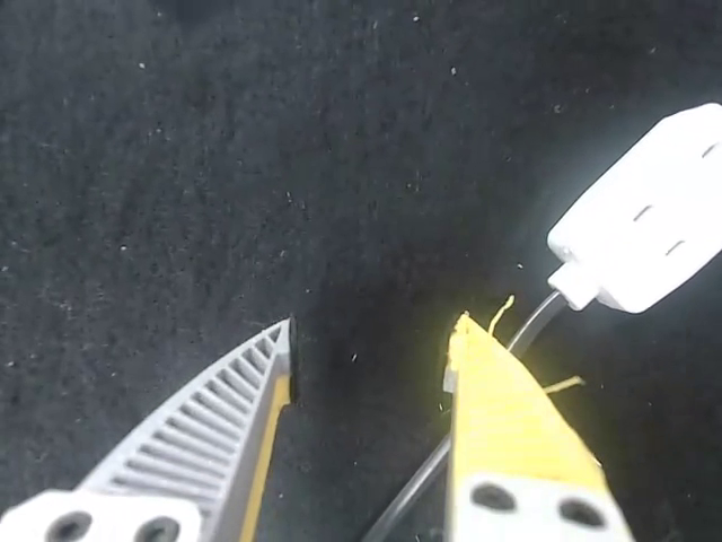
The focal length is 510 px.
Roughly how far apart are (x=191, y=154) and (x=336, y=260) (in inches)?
1.94

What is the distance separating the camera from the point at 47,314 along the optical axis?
0.140 m

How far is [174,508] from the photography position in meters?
0.069

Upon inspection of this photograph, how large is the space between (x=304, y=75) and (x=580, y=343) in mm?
108

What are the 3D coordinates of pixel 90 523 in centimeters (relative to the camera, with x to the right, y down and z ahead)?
(-3.4, 3.4, 6.8)

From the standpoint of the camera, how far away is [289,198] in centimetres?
14.2

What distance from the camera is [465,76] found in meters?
0.144

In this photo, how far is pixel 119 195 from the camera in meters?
0.141

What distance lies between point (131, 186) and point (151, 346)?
0.144 feet

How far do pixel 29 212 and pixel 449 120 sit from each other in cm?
11.8

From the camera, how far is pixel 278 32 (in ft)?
0.467

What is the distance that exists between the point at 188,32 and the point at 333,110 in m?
0.045

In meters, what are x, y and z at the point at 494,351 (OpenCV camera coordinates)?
(0.031, 0.019, 0.109)

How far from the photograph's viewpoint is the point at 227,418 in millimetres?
92

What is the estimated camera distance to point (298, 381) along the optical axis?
0.140 m

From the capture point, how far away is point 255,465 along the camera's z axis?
0.300ft

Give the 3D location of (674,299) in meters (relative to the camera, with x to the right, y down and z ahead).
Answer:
(0.093, 0.010, 0.146)

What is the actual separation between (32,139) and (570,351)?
0.160m
